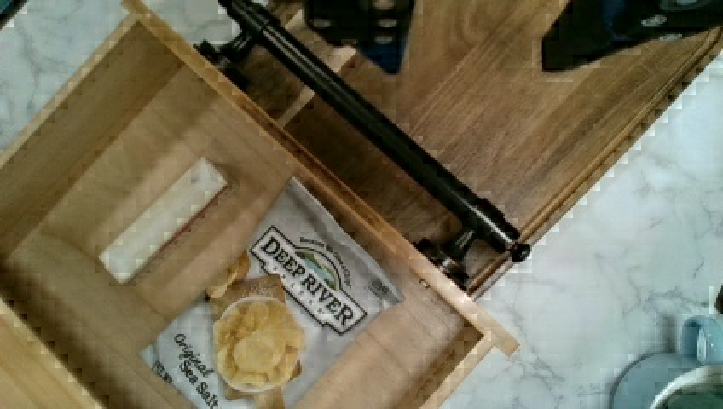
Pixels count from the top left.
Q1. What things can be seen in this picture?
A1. An open wooden drawer with a dark bar handle, a chip bag, a pale rectangular block, a wooden board, part of a blue cup, and black gripper fingers

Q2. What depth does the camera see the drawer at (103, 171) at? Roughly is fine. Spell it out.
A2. Forty-six centimetres.

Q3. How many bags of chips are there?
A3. One

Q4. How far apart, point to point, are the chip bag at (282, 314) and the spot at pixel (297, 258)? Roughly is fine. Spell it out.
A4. Four centimetres.

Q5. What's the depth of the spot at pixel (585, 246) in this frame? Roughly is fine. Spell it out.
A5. Forty-four centimetres.

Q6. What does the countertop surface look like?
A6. White with grey marbling

